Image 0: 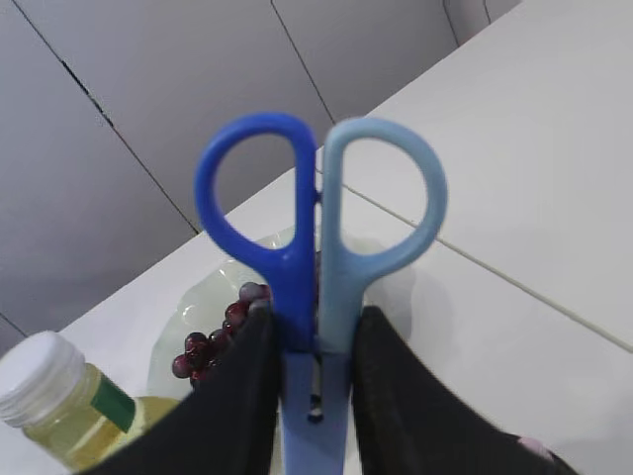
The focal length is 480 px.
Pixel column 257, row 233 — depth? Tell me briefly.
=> I'd estimate 65.7cm.
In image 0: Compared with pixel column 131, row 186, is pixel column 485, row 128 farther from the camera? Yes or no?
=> No.
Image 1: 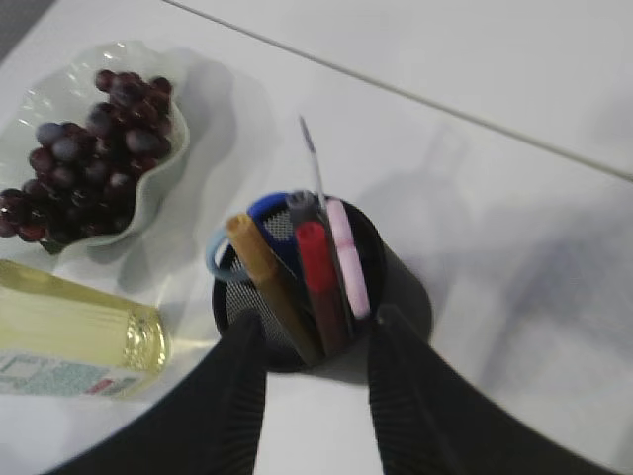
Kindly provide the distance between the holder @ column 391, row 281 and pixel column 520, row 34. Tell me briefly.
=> 22.4cm or so.
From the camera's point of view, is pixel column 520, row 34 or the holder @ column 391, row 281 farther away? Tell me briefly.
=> It would be pixel column 520, row 34.
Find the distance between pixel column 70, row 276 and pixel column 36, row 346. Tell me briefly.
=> Best guess: 17.6cm.
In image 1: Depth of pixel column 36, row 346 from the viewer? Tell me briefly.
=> That's 25.6cm.
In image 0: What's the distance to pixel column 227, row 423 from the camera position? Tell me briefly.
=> 7.2cm.
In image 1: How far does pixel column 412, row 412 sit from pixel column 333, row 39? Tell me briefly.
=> Estimated: 37.1cm.
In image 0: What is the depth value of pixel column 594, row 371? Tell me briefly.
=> The depth is 30.8cm.
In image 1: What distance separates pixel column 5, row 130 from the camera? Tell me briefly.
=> Estimated at 45.1cm.
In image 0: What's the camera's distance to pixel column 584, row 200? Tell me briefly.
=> About 42.6cm from the camera.
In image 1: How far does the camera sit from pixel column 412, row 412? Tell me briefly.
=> Somewhere near 7.9cm.
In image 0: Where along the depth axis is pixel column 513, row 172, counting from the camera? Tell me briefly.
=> 50.1cm.
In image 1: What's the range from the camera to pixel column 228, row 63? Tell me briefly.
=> It's 44.6cm away.
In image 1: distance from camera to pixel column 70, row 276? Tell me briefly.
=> Looks like 41.9cm.
